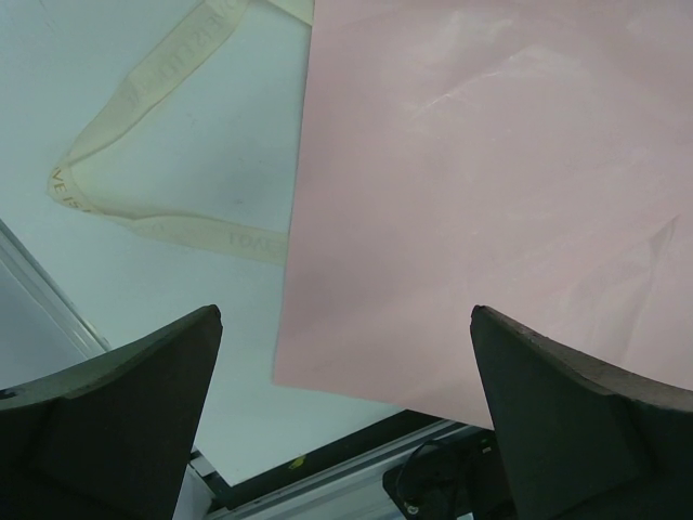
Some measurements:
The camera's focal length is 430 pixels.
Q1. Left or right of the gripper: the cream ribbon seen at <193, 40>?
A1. Left, that's it.

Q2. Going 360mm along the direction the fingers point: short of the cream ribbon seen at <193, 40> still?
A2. no

